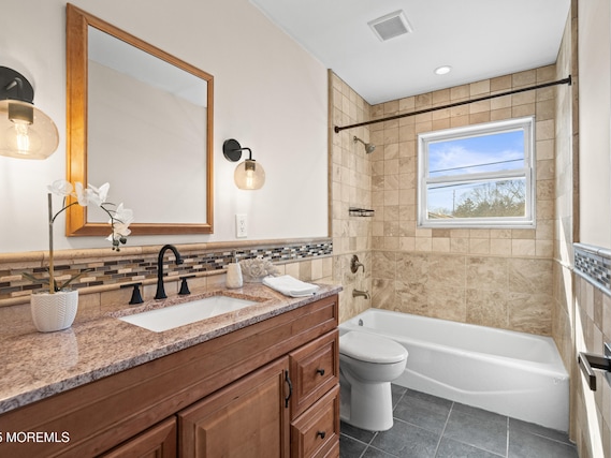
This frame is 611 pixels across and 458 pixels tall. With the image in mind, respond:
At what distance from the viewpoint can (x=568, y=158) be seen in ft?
6.15

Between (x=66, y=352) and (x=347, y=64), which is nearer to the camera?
(x=66, y=352)

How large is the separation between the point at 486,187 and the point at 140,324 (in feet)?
9.56

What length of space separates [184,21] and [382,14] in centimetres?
119

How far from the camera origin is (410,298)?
3047 millimetres

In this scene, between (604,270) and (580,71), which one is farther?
(580,71)

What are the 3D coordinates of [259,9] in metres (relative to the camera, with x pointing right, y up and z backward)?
(-0.28, 1.33, -1.85)

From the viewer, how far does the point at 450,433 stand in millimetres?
1886

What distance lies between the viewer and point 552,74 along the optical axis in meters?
2.45

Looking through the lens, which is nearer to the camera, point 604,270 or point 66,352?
point 66,352

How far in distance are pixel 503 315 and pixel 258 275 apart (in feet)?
7.34

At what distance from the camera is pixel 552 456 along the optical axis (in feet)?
5.58

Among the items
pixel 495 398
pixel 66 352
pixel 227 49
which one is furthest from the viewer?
pixel 495 398

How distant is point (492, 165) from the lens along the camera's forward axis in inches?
109

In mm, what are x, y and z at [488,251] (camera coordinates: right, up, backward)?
(1614, -200, -2699)

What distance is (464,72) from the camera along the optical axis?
2591mm

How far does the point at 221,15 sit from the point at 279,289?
147 cm

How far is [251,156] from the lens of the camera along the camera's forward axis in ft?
5.79

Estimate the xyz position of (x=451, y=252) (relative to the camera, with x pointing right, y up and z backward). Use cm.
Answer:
(136, -22, -285)

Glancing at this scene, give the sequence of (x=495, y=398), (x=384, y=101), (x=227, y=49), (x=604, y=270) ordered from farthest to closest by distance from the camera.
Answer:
(x=384, y=101) > (x=495, y=398) > (x=227, y=49) > (x=604, y=270)

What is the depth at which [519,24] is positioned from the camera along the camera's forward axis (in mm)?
1982

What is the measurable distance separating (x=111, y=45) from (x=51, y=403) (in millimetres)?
1237

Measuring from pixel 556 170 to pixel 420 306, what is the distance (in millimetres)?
1592
